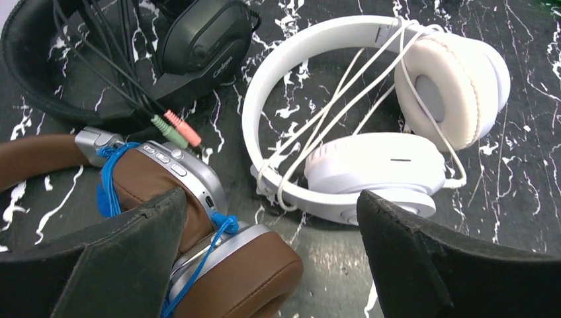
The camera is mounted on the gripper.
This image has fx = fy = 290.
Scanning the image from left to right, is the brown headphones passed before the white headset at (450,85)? yes
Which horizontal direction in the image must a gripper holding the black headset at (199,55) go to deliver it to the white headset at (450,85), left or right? right
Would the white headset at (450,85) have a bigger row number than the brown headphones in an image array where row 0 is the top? no
